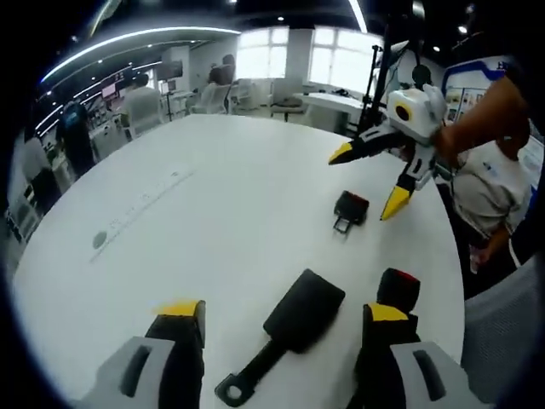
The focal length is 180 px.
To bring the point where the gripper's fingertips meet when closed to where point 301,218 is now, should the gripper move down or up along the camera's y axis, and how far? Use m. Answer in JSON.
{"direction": "up", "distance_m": 0.062}

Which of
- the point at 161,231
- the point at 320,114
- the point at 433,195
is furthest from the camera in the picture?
the point at 320,114

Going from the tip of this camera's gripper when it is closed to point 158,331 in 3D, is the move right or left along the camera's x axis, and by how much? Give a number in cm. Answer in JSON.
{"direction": "left", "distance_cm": 6.3}

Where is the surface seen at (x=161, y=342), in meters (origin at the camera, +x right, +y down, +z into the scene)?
(-0.053, 0.055, 0.055)

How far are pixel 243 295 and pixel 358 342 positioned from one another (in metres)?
0.131

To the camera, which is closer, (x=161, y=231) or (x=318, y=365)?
(x=318, y=365)

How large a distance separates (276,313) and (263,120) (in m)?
0.701

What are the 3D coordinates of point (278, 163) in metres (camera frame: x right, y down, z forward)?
(-0.002, -0.124, 0.376)

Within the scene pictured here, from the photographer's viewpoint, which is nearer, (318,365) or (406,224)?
(318,365)

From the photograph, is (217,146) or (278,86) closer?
(217,146)

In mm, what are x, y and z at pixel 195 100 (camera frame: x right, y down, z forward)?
(-1620, -2338, 2657)

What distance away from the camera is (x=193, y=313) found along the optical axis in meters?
0.081

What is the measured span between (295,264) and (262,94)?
14.547 feet

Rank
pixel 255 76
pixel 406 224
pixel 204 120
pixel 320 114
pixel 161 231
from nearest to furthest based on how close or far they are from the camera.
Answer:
pixel 161 231 → pixel 406 224 → pixel 204 120 → pixel 320 114 → pixel 255 76

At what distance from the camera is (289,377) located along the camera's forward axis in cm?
11.8

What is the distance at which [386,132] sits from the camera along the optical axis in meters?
0.223

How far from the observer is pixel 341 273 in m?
0.200

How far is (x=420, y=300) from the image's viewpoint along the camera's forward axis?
6.67 inches

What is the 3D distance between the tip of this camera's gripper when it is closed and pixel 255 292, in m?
0.071

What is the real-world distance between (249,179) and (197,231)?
14.3cm

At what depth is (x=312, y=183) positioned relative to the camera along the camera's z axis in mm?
329

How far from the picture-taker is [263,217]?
25.7cm

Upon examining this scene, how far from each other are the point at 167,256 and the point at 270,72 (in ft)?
16.585

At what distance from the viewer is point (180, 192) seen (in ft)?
0.935

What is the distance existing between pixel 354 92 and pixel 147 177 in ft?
14.999

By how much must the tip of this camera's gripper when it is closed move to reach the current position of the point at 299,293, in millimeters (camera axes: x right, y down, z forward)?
(15, 7, 39)

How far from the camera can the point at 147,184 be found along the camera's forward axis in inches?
11.87
